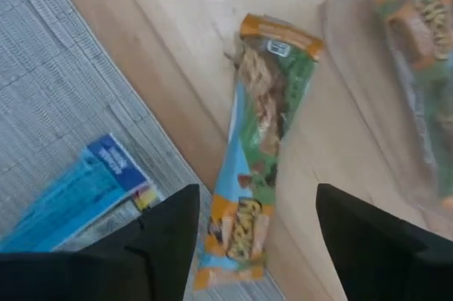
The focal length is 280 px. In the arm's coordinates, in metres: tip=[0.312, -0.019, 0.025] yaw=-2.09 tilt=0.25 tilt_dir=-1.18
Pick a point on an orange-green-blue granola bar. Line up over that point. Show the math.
Orange-green-blue granola bar: at (257, 154)
Where the gripper would land: (244, 175)
Offset right in the image ≈ 0.006 m
Offset up in the image ≈ 0.010 m
Image right, in the arm's axes = (cos(yaw), sin(yaw)) = (cos(-2.09), sin(-2.09)) = (-0.496, -0.868)
Image up, in the arm's axes = (-sin(yaw), cos(yaw)) = (0.868, -0.496)
Move = offset right * image right + offset up * image up = 0.006 * (-0.496, -0.868) + 0.010 * (0.868, -0.496) = (0.006, -0.010) m
New position = tip + move = (0.312, -0.019) + (0.006, -0.010) = (0.318, -0.029) m
Length of the move = sqrt(0.006^2 + (-0.010)^2) = 0.012 m
Lined up to begin with (within 0.02 m)? 0.012 < 0.02, so yes
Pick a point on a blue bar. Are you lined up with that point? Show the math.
Blue bar: at (84, 197)
Where the gripper would land: (244, 175)
Offset right in the image ≈ -0.074 m
Offset up in the image ≈ -0.006 m
Image right, in the arm's axes = (cos(yaw), sin(yaw)) = (cos(-2.09), sin(-2.09)) = (-0.496, -0.868)
Image up, in the arm's axes = (-sin(yaw), cos(yaw)) = (0.868, -0.496)
Move = offset right * image right + offset up * image up = -0.074 * (-0.496, -0.868) + (-0.006) * (0.868, -0.496) = (0.031, 0.067) m
New position = tip + move = (0.312, -0.019) + (0.031, 0.067) = (0.343, 0.048) m
Length of the move = sqrt(0.031^2 + 0.067^2) = 0.074 m
Lined up (within 0.02 m)? 0.074 >= 0.02, so no
